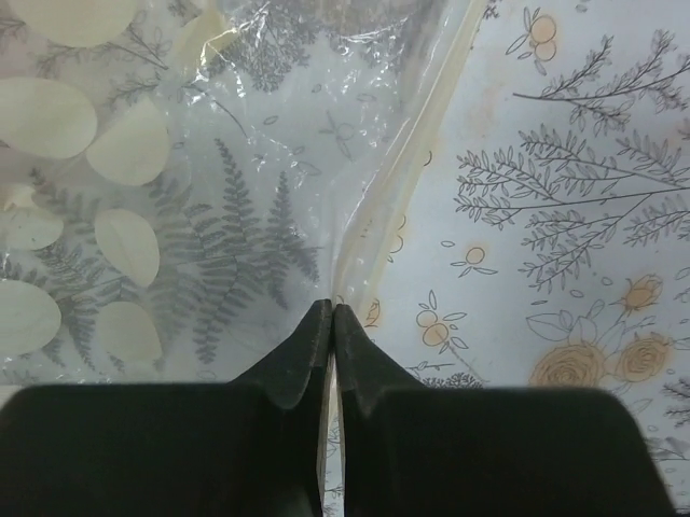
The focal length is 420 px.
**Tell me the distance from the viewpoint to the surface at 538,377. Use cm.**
about 21.5 cm

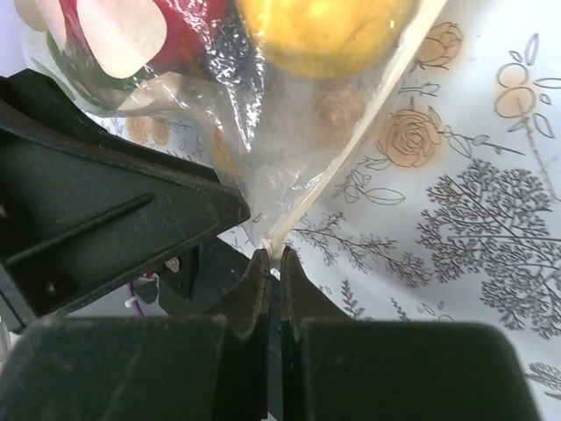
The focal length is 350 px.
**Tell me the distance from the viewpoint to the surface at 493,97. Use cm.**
about 13.4 cm

